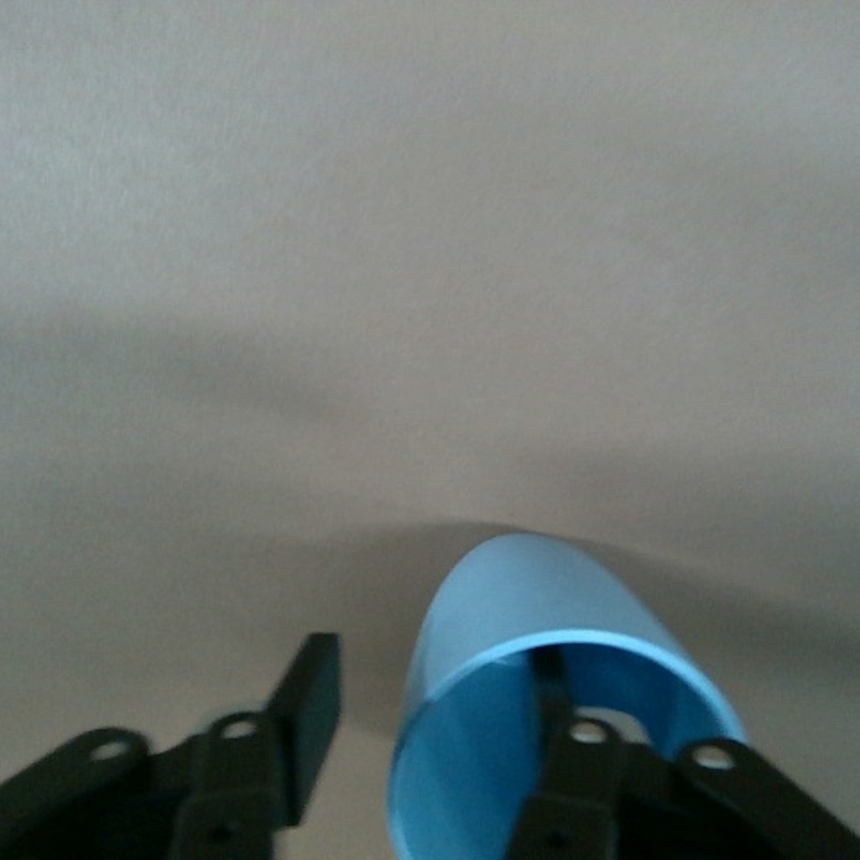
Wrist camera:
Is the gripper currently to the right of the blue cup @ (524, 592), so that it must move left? No
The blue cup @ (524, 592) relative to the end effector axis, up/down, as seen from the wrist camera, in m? 0.024 up
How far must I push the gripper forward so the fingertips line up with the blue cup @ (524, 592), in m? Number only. 0.007
